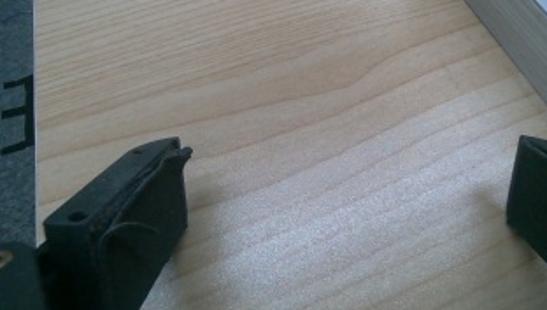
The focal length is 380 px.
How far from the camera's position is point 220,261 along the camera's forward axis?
101 mm

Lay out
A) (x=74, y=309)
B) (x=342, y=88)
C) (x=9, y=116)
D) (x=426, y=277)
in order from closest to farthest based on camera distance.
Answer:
1. (x=74, y=309)
2. (x=426, y=277)
3. (x=342, y=88)
4. (x=9, y=116)

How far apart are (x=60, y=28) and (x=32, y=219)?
2.476ft

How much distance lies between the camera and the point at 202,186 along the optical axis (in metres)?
0.110

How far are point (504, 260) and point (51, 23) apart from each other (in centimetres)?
16.5

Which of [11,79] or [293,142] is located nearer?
[293,142]

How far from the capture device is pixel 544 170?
0.239 ft

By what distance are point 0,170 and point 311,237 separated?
2.989 ft

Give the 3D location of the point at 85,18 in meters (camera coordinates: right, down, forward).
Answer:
(-0.068, -0.050, 0.141)

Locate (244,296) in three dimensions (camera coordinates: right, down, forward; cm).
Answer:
(-0.7, 3.5, 9.7)

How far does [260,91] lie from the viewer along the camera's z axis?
0.120 meters

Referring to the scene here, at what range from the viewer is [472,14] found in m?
0.125

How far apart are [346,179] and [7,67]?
1.059 m

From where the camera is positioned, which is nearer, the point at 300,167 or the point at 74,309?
the point at 74,309

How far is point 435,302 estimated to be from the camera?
0.299ft

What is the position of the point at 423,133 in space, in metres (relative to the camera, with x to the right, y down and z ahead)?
(0.044, -0.006, 0.109)

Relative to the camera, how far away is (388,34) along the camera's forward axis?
4.90 inches

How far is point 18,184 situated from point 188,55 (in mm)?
830

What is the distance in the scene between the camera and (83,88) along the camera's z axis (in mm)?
128

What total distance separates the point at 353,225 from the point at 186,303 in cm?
4.6

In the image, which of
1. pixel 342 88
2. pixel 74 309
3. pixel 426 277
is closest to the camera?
pixel 74 309

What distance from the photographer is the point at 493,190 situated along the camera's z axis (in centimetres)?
10.0
